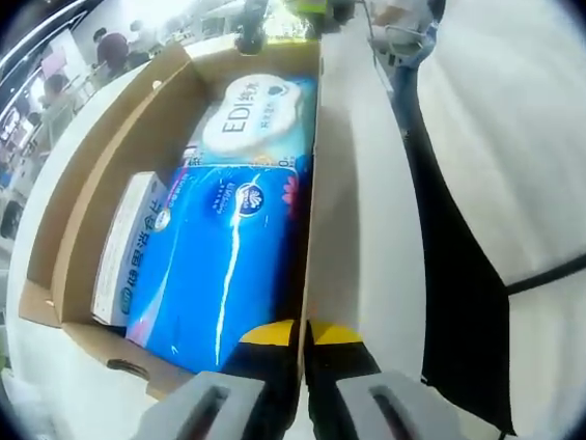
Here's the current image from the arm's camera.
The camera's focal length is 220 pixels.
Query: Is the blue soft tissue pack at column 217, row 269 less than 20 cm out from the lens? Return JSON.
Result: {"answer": true}
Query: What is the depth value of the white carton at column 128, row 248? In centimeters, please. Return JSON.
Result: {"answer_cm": 11.7}
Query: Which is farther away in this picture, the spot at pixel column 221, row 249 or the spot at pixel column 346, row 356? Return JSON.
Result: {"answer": "spot at pixel column 221, row 249"}
